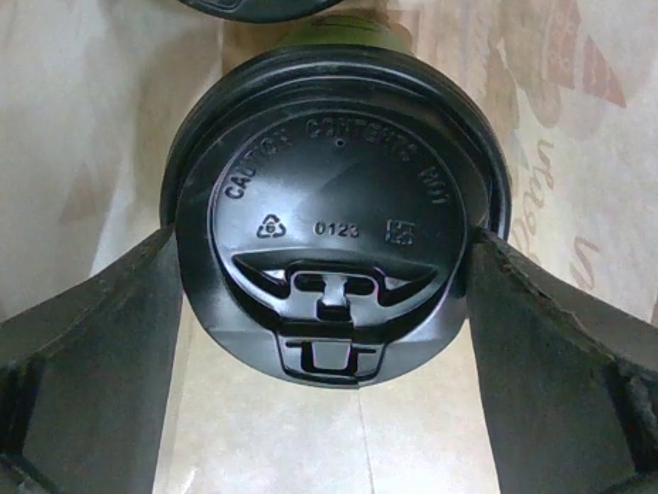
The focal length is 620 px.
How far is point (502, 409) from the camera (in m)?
0.113
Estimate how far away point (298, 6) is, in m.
0.146
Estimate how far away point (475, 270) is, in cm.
13.3
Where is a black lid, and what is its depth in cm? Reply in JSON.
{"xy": [336, 185], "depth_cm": 13.9}
